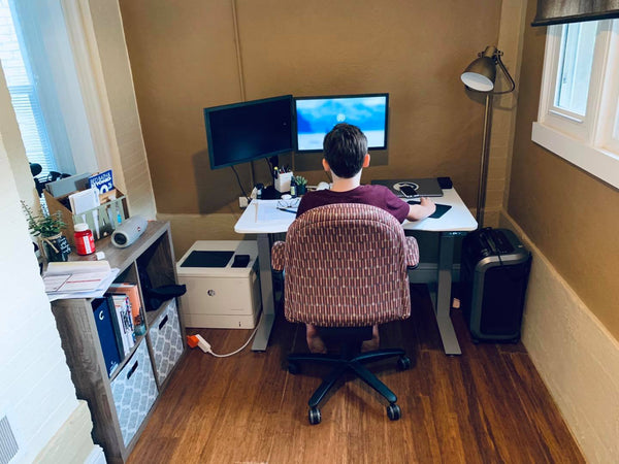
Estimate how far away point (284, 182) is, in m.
2.88
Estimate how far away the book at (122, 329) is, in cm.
207.4
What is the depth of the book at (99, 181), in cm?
226.8
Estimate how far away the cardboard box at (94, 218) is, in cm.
220.3
